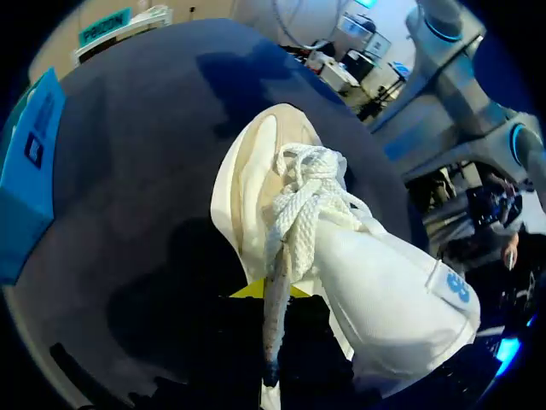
how far away is the point at (385, 134) from the camera in this shot around 23.1 inches
What is the distance between the camera and the point at (377, 182)? around 12.5 inches
Between the point at (253, 97) and the point at (318, 81), which is nearer the lens? the point at (253, 97)
Camera distance of the point at (409, 143)? around 19.3 inches
